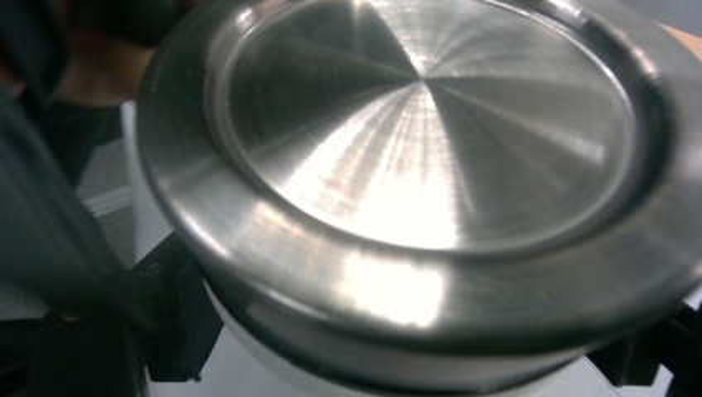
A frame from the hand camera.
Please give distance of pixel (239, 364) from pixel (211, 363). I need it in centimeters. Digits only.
1.6
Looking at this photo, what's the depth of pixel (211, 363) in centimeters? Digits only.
19.0
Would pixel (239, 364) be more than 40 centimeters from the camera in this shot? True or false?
False.
